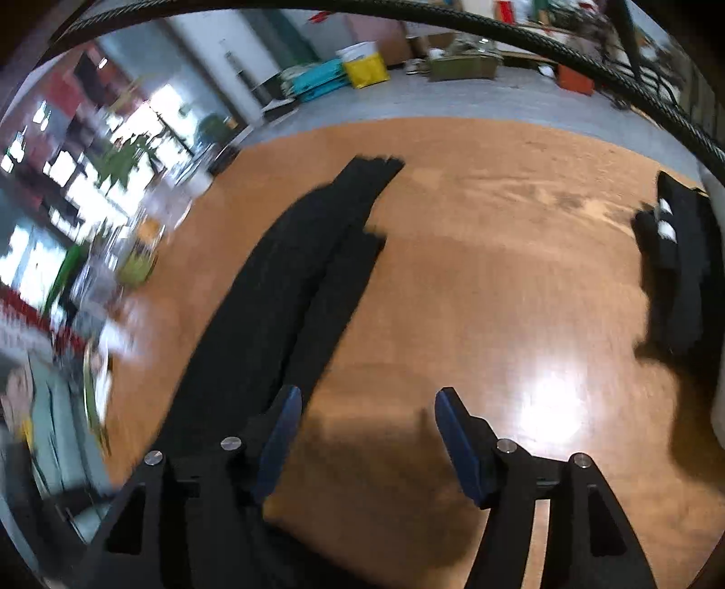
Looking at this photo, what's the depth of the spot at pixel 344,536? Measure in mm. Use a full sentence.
Measured from the camera, the spot at pixel 344,536 is 145 millimetres away.

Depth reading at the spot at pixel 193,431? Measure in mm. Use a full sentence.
The spot at pixel 193,431 lies at roughly 217 millimetres from the camera.

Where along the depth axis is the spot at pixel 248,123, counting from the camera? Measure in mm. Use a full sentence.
Along the camera's viewing axis, the spot at pixel 248,123 is 2001 millimetres out.

